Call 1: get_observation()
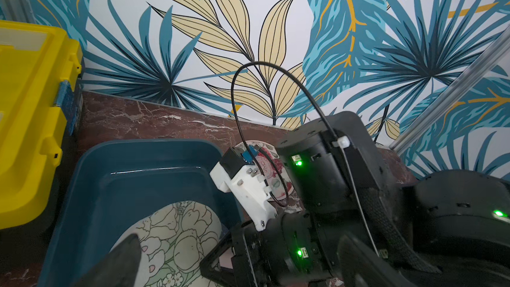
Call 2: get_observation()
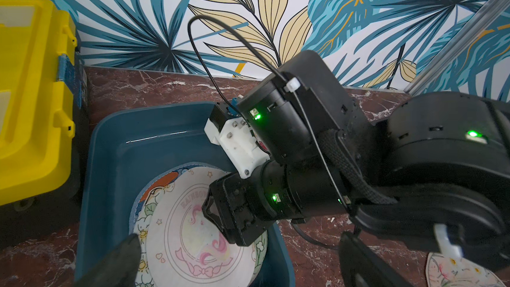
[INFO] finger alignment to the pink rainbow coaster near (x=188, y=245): Left by 7.5 cm, down by 19.7 cm.
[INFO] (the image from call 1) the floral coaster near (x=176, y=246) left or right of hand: Left.
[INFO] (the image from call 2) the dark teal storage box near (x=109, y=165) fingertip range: 34.7 cm.
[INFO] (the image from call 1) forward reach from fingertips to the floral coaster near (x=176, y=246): 14.5 cm.
